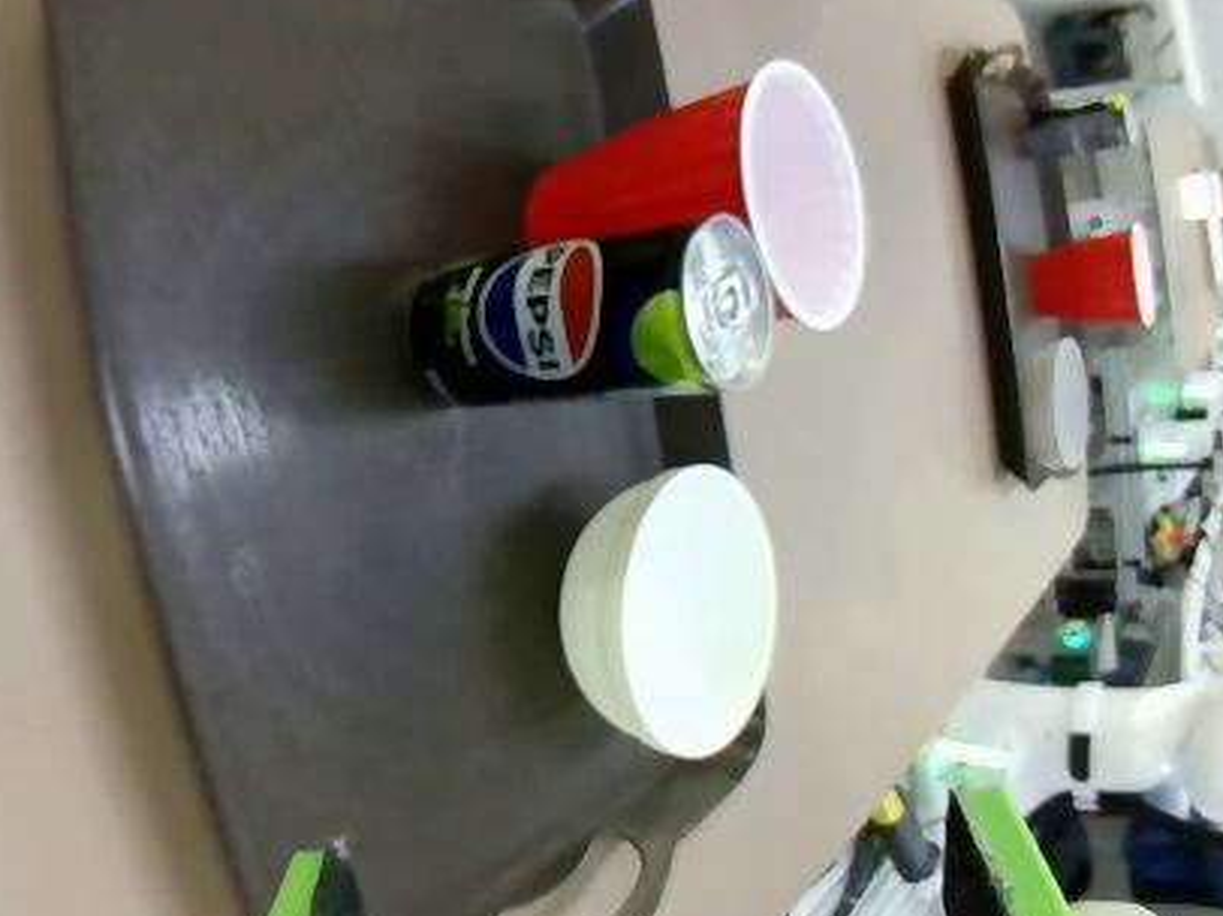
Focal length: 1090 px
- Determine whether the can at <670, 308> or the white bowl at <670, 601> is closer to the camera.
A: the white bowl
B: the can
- B
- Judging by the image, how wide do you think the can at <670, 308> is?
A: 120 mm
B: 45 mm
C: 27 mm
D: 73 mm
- B
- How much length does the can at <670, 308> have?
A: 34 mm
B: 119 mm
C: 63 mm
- B
